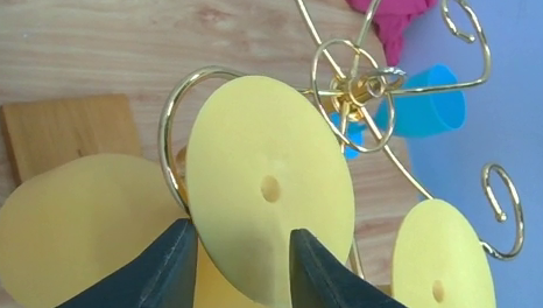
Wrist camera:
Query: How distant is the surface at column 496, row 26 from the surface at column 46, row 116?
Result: I'd say 0.683 m.
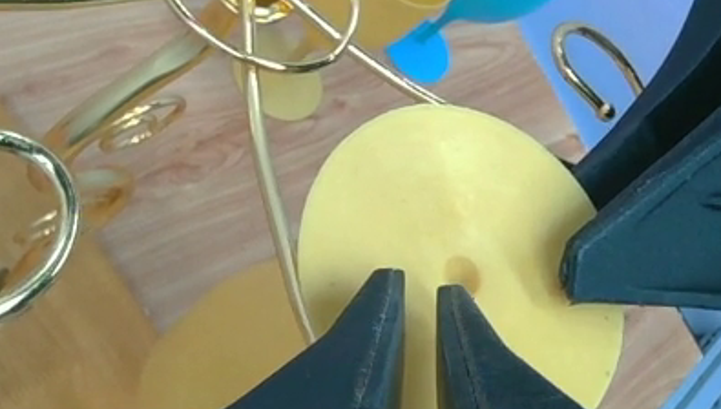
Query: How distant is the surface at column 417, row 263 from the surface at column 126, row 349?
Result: I'd say 0.327 m.
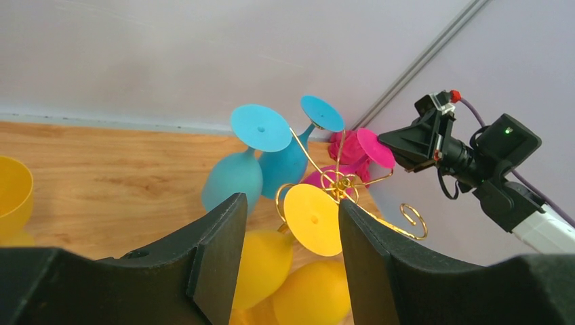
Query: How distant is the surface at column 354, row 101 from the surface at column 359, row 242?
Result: I'd say 0.909 m.
